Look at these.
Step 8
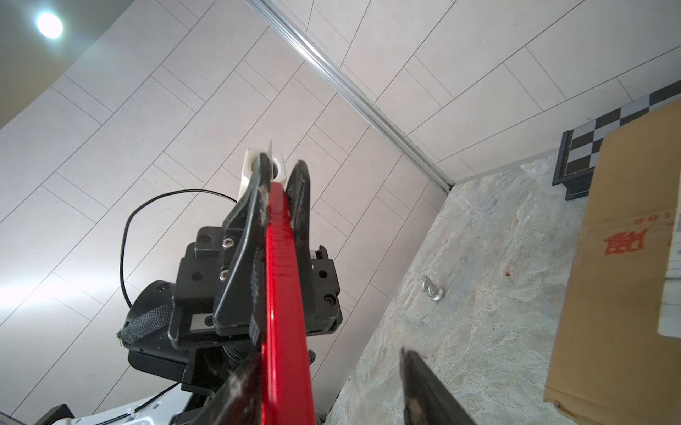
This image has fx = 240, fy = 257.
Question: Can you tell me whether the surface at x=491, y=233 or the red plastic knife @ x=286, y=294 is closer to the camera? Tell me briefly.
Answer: Looks like the red plastic knife @ x=286, y=294.

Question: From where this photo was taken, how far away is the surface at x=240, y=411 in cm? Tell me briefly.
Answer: Around 6.6 centimeters.

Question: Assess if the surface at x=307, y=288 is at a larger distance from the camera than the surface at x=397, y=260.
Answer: no

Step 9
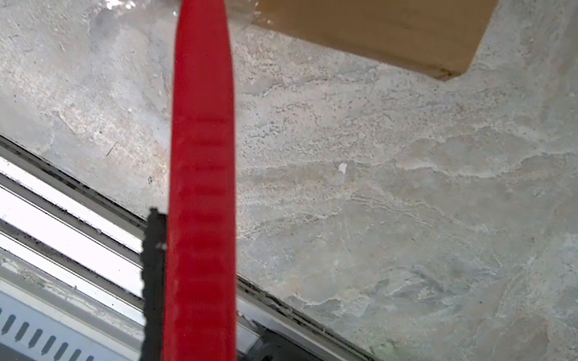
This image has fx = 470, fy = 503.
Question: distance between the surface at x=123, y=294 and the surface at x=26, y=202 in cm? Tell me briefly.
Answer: I get 9.3 centimeters.

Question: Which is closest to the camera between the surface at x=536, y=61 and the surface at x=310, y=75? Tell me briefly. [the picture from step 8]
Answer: Closer: the surface at x=536, y=61

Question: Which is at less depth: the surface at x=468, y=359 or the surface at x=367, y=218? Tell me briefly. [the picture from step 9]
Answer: The surface at x=367, y=218, it seems.

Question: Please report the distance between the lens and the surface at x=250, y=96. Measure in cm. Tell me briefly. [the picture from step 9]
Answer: About 29.3 centimeters.

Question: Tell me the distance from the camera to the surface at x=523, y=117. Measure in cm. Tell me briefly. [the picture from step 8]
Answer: It's about 48.9 centimeters away.

